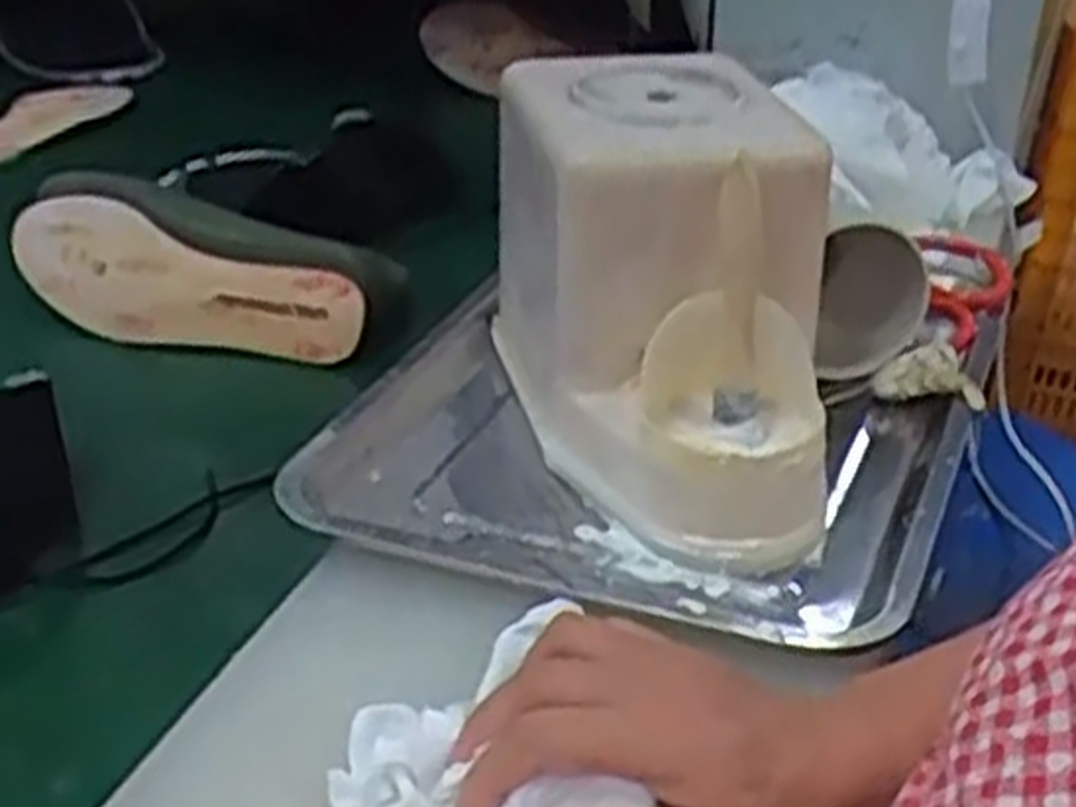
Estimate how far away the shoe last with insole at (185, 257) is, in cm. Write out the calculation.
Edges: (22, 207), (391, 312)
Physical span ~ 23.5 cm
Apparent span = sqrt((391 - 22)**2 + (312 - 207)**2) = 384 px
Focal length ~ 1450 px
Distance from the camera = focal length * physical span / apparent span = 1450 * 23.5 / 384 = 88.7 cm
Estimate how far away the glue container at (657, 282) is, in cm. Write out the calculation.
Edges: (670, 54), (664, 556)
Physical span ~ 23.5 cm
Apparent span = sqrt((670 - 664)**2 + (556 - 54)**2) = 502 px
Distance from the camera = focal length * physical span / apparent span = 1450 * 23.5 / 502 = 67.9 cm
